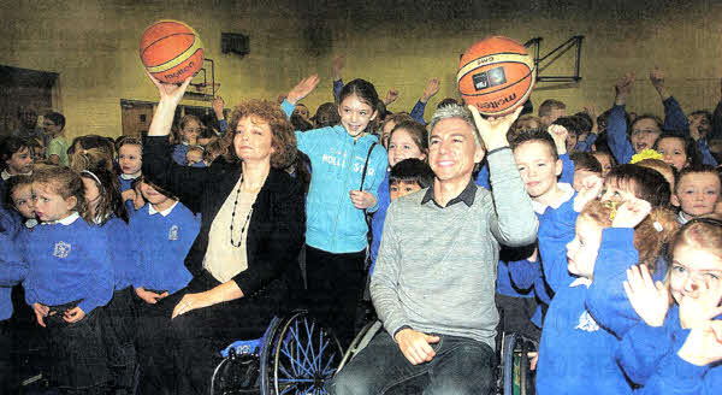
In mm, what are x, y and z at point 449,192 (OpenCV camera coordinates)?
(355, -22, 1936)

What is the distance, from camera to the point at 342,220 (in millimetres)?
2635

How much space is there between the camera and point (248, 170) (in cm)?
229

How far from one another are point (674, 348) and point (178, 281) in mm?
2332

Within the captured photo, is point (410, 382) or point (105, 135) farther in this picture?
point (105, 135)

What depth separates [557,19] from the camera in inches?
323

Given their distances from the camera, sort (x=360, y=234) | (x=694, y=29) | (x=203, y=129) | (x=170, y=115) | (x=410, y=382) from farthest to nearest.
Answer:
(x=694, y=29) > (x=203, y=129) > (x=360, y=234) > (x=170, y=115) > (x=410, y=382)

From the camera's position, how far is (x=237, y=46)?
944 cm

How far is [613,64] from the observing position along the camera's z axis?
7.85 meters

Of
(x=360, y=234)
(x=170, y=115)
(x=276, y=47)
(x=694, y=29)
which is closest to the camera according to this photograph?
(x=170, y=115)

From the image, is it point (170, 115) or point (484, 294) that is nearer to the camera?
point (484, 294)

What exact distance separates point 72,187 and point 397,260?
1793 millimetres

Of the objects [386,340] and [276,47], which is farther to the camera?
[276,47]

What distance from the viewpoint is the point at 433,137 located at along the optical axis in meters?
1.96

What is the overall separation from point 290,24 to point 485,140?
29.5ft

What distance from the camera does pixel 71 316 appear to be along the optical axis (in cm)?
236

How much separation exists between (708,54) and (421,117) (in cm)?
527

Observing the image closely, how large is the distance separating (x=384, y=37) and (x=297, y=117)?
16.6 ft

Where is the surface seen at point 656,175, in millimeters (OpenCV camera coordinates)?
(1232, -93, 2010)

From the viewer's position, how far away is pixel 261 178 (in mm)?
2279

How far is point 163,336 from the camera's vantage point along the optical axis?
6.36ft

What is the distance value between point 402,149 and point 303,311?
48.8 inches

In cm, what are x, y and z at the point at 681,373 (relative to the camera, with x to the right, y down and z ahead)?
(79, 43, 119)
